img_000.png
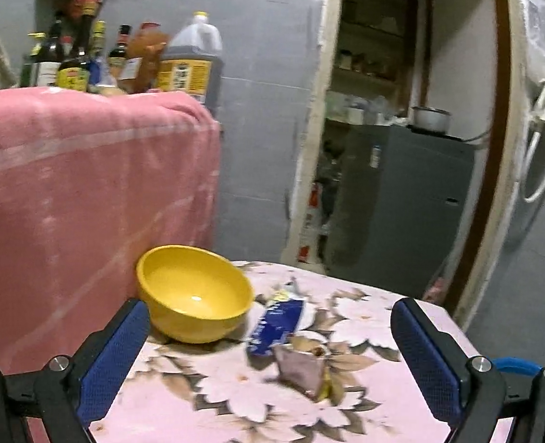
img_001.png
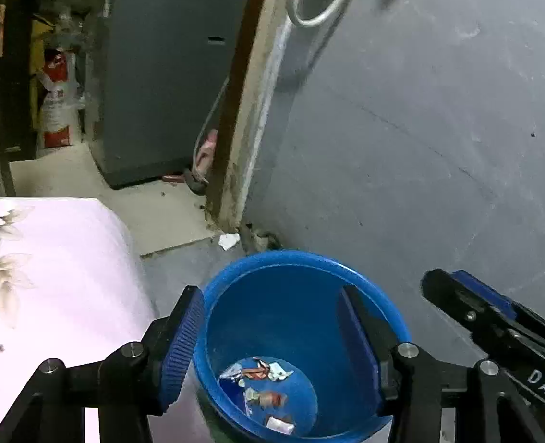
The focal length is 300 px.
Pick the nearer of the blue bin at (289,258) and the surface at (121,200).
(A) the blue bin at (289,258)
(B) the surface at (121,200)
(A)
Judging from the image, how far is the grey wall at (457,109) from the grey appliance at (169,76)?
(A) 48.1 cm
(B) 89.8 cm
(B)
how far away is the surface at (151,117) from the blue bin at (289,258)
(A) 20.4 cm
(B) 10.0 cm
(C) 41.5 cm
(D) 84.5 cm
(D)
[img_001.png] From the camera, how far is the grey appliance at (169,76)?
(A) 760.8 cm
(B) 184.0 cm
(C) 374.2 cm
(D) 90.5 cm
(D)
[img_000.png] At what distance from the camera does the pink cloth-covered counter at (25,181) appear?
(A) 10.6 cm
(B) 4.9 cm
(A)
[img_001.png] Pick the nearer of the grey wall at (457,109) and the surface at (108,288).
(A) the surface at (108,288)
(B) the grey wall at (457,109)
(A)
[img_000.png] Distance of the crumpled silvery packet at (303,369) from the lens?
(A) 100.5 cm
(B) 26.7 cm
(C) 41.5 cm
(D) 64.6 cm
(B)
